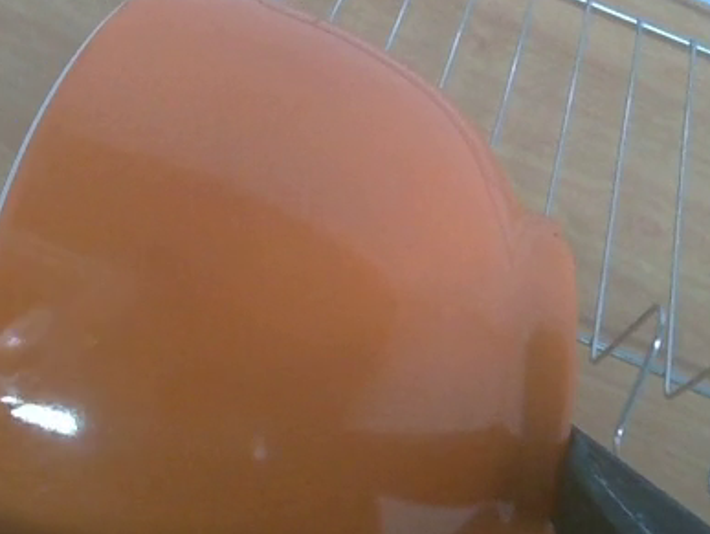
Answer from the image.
By what amount is point (x=661, y=300) deeper than point (x=479, y=523)? (Unit: centimetres) A rough figure will do.
=> 27 centimeters.
Estimate depth: the orange bowl at (x=246, y=377). (Unit: centimetres) A rough figure will do.
=> 7 centimeters.
Which of these two is further from the camera: point (x=298, y=265), point (x=648, y=298)?
=> Point (x=648, y=298).
What depth would a depth sensor at the camera report for point (x=494, y=514)? (Unit: centimetres) A rough figure will do.
=> 8 centimeters.
Give me the range from the camera to point (x=320, y=377). (Unit: centimetres) A rough figure will do.
=> 7 centimeters.
What is the depth value of point (x=99, y=373)? (Unit: centimetres) A rough figure will do.
=> 6 centimeters.
